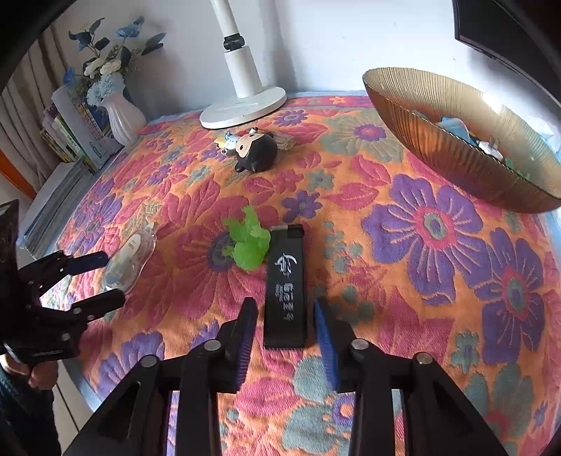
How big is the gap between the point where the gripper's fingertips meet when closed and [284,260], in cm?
3.0

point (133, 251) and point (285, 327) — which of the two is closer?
point (285, 327)

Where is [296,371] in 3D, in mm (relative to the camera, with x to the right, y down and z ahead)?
(8, 68, 106)

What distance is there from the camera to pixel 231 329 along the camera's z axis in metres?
0.091

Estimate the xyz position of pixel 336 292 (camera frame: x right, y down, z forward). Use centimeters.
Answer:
(3.3, 2.7, 12.8)

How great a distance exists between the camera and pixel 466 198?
142 mm

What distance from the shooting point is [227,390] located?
6.6cm

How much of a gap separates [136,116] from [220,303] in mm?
535

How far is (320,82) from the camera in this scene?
335 mm

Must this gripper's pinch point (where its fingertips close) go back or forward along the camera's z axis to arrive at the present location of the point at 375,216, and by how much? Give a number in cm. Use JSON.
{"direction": "forward", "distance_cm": 2.2}

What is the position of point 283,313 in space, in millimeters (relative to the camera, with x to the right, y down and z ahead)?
(0, 35, 114)

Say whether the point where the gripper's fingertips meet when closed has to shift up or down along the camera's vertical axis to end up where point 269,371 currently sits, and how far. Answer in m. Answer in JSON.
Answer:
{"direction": "down", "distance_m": 0.033}

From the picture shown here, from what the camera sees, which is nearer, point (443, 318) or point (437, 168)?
point (443, 318)

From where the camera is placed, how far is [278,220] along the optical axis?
16.7 cm

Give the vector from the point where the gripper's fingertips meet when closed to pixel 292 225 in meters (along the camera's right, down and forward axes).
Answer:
(0.005, -0.053, 0.017)

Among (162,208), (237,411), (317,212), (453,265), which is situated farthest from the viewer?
(162,208)

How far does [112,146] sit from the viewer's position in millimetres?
417

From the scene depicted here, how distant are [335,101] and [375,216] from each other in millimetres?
242

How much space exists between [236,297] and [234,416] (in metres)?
0.078

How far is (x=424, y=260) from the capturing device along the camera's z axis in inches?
4.91

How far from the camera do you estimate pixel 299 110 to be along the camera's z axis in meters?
0.278

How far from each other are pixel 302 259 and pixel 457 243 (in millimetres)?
120

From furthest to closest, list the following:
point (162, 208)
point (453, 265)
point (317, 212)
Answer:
point (162, 208) → point (317, 212) → point (453, 265)

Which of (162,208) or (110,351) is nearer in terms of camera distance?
(110,351)

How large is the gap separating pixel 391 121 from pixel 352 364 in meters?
0.175

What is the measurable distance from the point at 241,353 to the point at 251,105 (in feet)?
1.151

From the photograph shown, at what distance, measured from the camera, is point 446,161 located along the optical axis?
111mm
